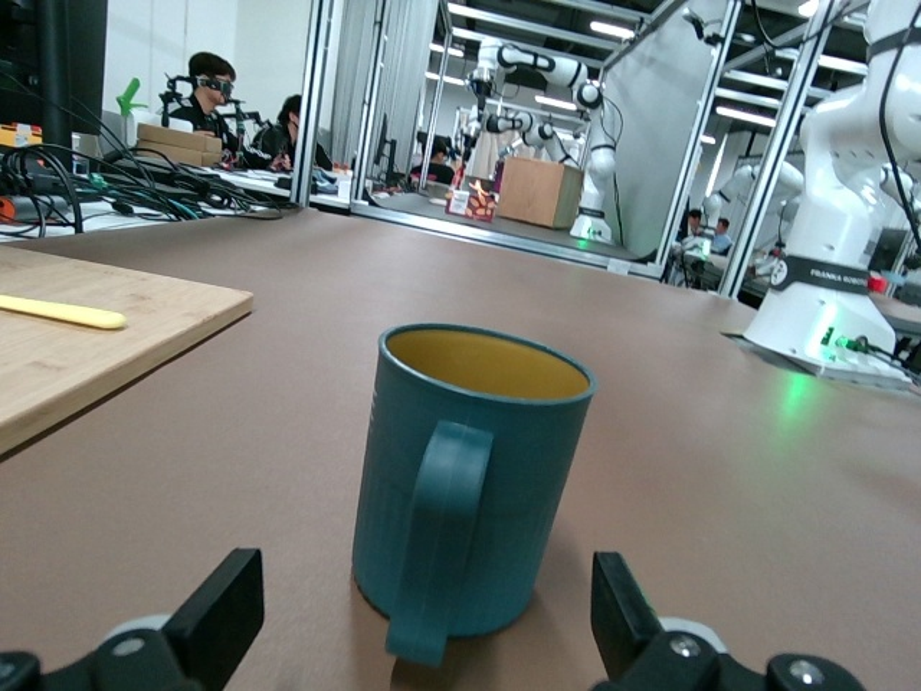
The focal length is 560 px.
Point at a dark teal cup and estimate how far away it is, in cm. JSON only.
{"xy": [478, 409], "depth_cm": 16.4}
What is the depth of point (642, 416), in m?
0.456
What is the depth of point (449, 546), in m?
0.152
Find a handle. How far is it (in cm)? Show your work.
Location: (449, 481)
Edges: (413, 659), (461, 425)
Size in pixels = √((461 - 413)² + (659 - 425)²) = 239 px
Physical size ≈ 6.9 cm
Distance from the camera = focal length × physical size / size in pixels = 560 × 6.9 / 239 = 16.2 cm
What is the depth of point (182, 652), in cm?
11.1
